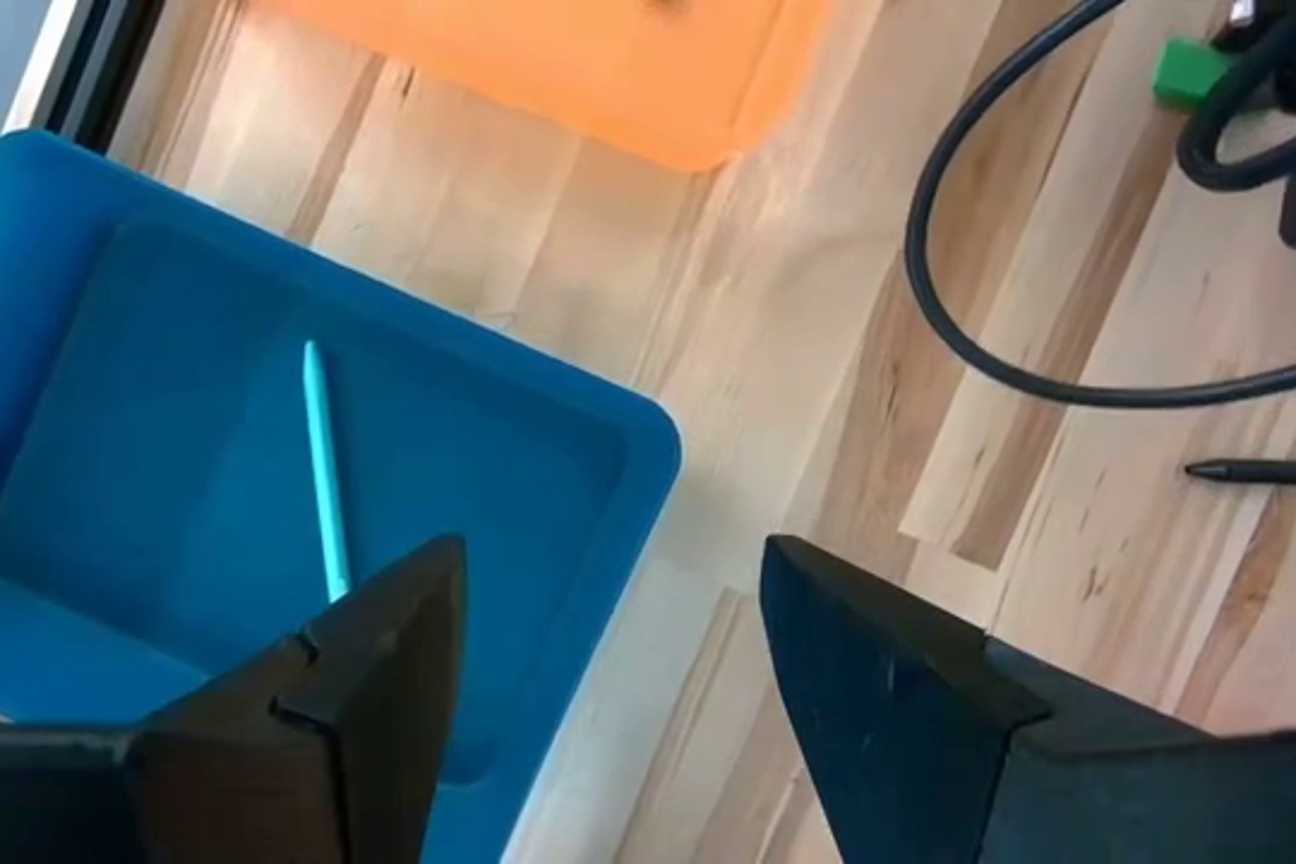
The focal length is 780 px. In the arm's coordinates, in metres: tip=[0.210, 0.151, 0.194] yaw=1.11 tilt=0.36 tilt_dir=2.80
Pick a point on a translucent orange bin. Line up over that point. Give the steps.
Translucent orange bin: pixel (673, 75)
Spot straight below the gripper: (608, 493)
Gap right in the image ≈ 0.027 m
Gap up in the image ≈ 0.170 m
Image right, in the arm's axes = (cos(yaw), sin(yaw)) = (cos(1.11), sin(1.11)) = (0.445, 0.896)
Image up, in the arm's axes = (-sin(yaw), cos(yaw)) = (-0.896, 0.445)
Move = gap right * image right + gap up * image up = 0.027 * (0.445, 0.896) + 0.170 * (-0.896, 0.445) = (-0.140, 0.100) m
Target = tip + move = (0.210, 0.151) + (-0.140, 0.100) = (0.070, 0.251) m
Distance to move = sqrt((-0.140)^2 + 0.100^2) = 0.172 m
Lined up before moving (within 0.02 m)? 0.172 >= 0.02, so no
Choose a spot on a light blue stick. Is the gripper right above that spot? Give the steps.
Light blue stick: pixel (315, 382)
Spot straight below the gripper: (608, 493)
Gap right in the image ≈ -0.118 m
Gap up in the image ≈ 0.044 m
Image right, in the arm's axes = (cos(yaw), sin(yaw)) = (cos(1.11), sin(1.11)) = (0.445, 0.896)
Image up, in the arm's axes = (-sin(yaw), cos(yaw)) = (-0.896, 0.445)
Move = gap right * image right + gap up * image up = -0.118 * (0.445, 0.896) + 0.044 * (-0.896, 0.445) = (-0.092, -0.086) m
Target = tip + move = (0.210, 0.151) + (-0.092, -0.086) = (0.118, 0.065) m
Distance to move = sqrt((-0.092)^2 + (-0.086)^2) = 0.126 m
Lined up (within 0.02 m)? 0.126 >= 0.02, so no
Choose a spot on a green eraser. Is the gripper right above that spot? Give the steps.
Green eraser: pixel (1189, 70)
Spot straight below the gripper: (608, 493)
Gap right in the image ≈ 0.231 m
Gap up in the image ≈ 0.167 m
Image right, in the arm's axes = (cos(yaw), sin(yaw)) = (cos(1.11), sin(1.11)) = (0.445, 0.896)
Image up, in the arm's axes = (-sin(yaw), cos(yaw)) = (-0.896, 0.445)
Move = gap right * image right + gap up * image up = 0.231 * (0.445, 0.896) + 0.167 * (-0.896, 0.445) = (-0.047, 0.281) m
Target = tip + move = (0.210, 0.151) + (-0.047, 0.281) = (0.163, 0.432) m
Distance to move = sqrt((-0.047)^2 + 0.281^2) = 0.285 m
Lined up (within 0.02 m)? 0.285 >= 0.02, so no
